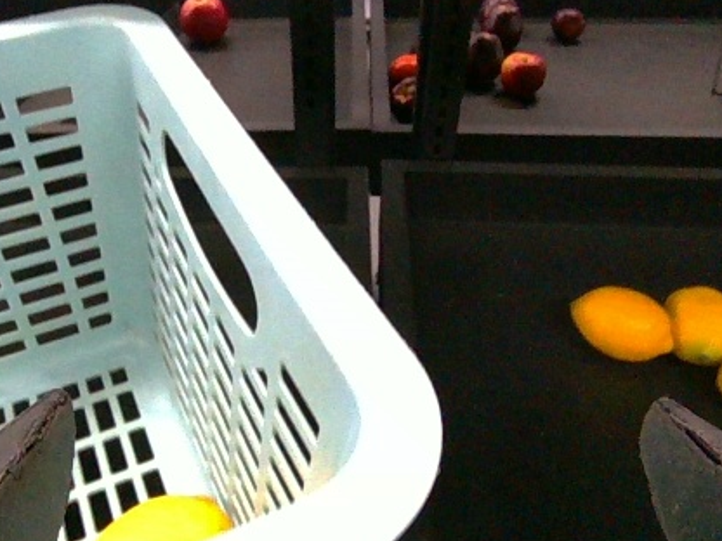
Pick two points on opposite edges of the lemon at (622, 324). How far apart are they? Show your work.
Physical size ≈ 7.4 cm
Edge pixels: (622, 286), (622, 359)
Size in pixels = 359 − 286 = 73 px
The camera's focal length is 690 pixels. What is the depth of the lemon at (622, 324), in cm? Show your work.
Distance = focal length × physical size / size in pixels = 690 × 7.4 / 73 = 69.9 cm
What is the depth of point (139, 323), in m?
0.393
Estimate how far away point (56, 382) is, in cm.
38.5
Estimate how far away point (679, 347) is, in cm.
66.6
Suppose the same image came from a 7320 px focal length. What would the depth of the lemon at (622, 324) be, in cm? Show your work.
Distance = focal length × physical size / size in pixels = 7320 × 7.4 / 73 = 742.0 cm
